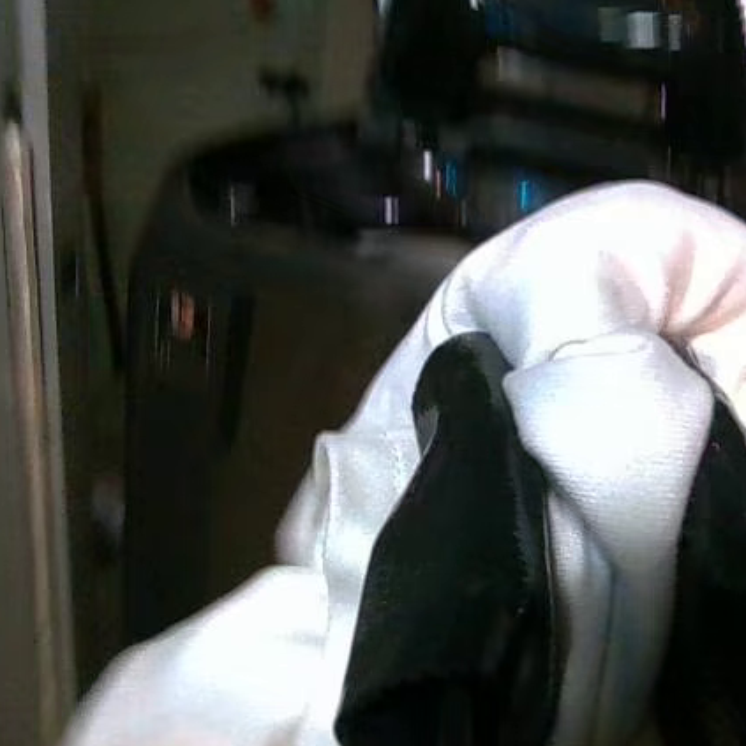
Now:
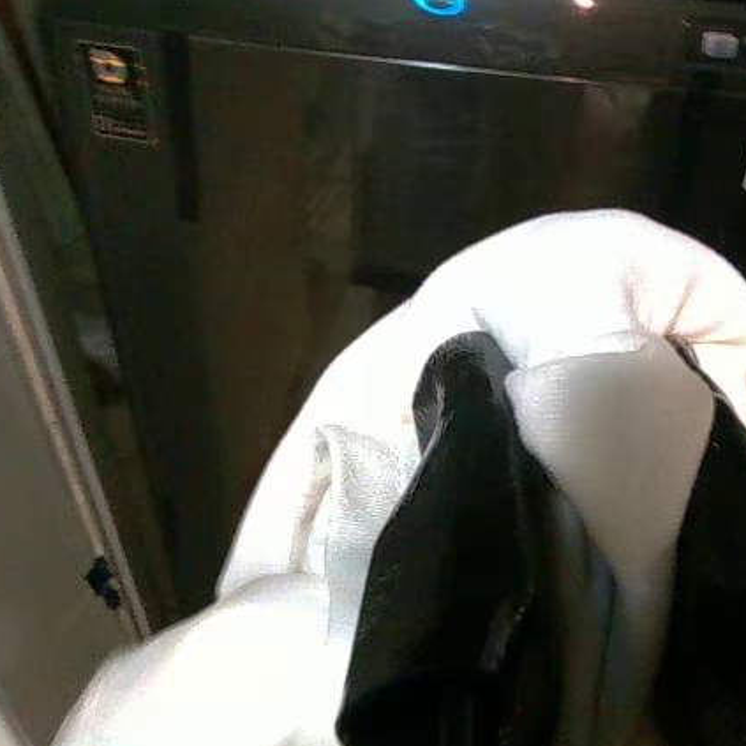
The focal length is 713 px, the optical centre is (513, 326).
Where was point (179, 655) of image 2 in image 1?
on the gripper
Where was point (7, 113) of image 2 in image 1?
[83, 322]
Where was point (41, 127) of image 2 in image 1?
[108, 336]
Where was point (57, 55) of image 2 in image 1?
[140, 288]
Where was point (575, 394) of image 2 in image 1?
moved
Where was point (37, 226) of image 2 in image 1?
[81, 417]
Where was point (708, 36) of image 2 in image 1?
hidden
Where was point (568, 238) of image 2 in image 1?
on the gripper
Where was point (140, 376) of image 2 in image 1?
[139, 569]
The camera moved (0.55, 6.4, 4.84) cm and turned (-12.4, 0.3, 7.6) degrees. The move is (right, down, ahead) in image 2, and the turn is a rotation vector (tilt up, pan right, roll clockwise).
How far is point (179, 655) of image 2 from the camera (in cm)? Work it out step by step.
Match in image 1: it moves with the camera, so can't triangulate
Depth ≈ 10.1 cm
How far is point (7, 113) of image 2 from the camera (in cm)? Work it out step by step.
Match in image 1: (83, 322)
Lens distortion: small
Corrected for the turn = (83, 322) rotated by (12.4, -0.3, -7.6) degrees = (64, 224)
Shift in y = 224 − 113 = 111 px
Pixels from centre = 224 − 326 = -102 px
Depth = (focal length × move down − pixels from centre × move ahead) / shift = (713 × 6.4 − (-102) × 4.84) / 111 = (4563.2 − (-493.68)) / 111 = 5056.88 / 111 = 45.6 cm
